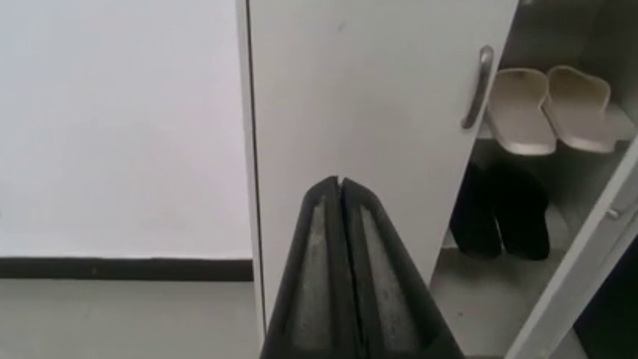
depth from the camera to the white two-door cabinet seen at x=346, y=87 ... 57.6 centimetres.
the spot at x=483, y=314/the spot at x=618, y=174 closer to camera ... The spot at x=618, y=174.
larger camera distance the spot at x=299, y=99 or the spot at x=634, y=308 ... The spot at x=634, y=308.
